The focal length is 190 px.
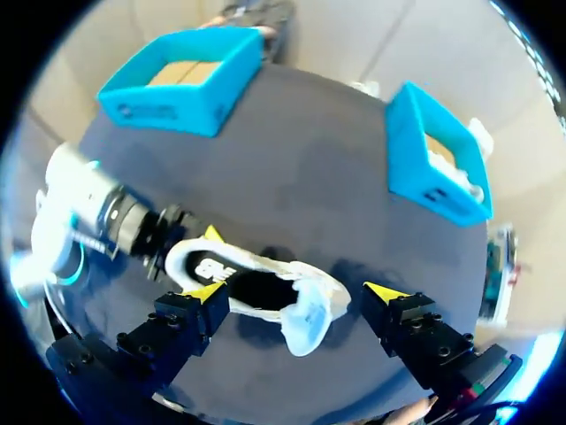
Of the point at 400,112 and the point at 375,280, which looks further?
the point at 400,112

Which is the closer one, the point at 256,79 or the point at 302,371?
the point at 302,371

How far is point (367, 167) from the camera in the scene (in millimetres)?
401

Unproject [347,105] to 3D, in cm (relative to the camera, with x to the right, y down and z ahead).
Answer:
(14.3, -31.0, 43.6)

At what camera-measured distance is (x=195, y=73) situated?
1.179ft

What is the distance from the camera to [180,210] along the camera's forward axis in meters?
0.25

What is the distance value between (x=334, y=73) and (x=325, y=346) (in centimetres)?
187.2

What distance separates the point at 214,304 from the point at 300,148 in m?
0.35

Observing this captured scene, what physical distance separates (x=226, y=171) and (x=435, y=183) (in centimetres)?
42.7

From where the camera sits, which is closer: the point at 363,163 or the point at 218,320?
the point at 218,320

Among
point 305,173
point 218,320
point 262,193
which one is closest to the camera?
point 218,320

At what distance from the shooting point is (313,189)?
14.25 inches

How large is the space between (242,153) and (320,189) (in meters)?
0.17

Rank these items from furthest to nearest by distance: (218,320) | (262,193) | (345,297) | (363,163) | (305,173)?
1. (363,163)
2. (305,173)
3. (262,193)
4. (345,297)
5. (218,320)

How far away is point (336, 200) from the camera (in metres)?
0.37

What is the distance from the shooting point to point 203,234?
26.7cm

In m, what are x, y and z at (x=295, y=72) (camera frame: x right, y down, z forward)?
(0.001, -0.437, 0.436)

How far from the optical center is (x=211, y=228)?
0.893ft

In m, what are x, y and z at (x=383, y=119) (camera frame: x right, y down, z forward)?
(0.262, -0.294, 0.456)

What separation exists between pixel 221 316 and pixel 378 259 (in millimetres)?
344

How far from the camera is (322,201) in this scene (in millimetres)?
360

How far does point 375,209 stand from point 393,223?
0.06m

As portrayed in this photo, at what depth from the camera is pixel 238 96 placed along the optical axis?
37.4cm
